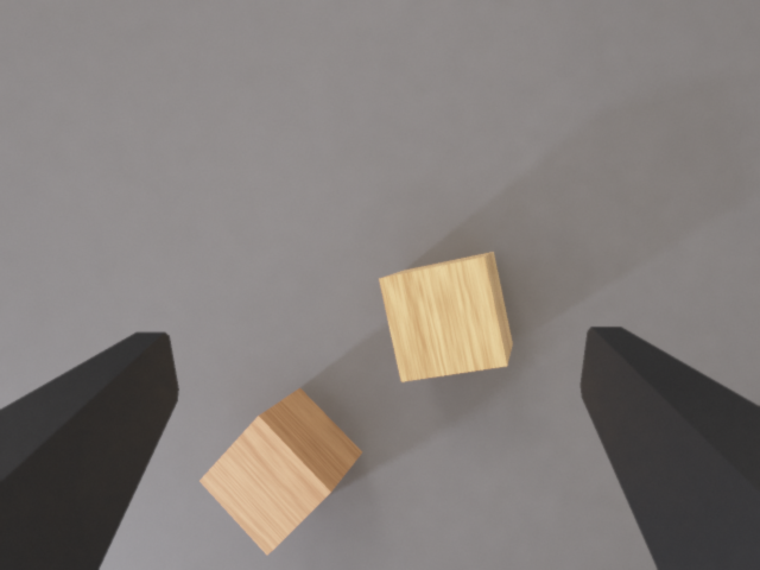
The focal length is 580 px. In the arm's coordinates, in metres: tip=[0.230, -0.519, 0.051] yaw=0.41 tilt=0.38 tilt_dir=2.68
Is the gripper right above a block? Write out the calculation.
Block: at (448, 317)
Where the gripper would land: (435, 312)
Gap right in the picture: about 0.004 m
Gap up in the picture: about -0.002 m
Picture right, in the arm's axes = (cos(yaw), sin(yaw)) = (cos(0.41), sin(0.41)) = (0.917, 0.399)
Picture up, in the arm's axes = (-sin(yaw), cos(yaw)) = (-0.399, 0.917)
Move = gap right * picture right + gap up * picture up = 0.004 * (0.917, 0.399) + (-0.002) * (-0.399, 0.917) = (0.004, 0.000) m
New position = tip + move = (0.230, -0.519) + (0.004, 0.000) = (0.234, -0.519) m
Length of the move = sqrt(0.004^2 + 0.000^2) = 0.004 m
Lined up (within 0.02 m)? 0.004 < 0.02, so yes
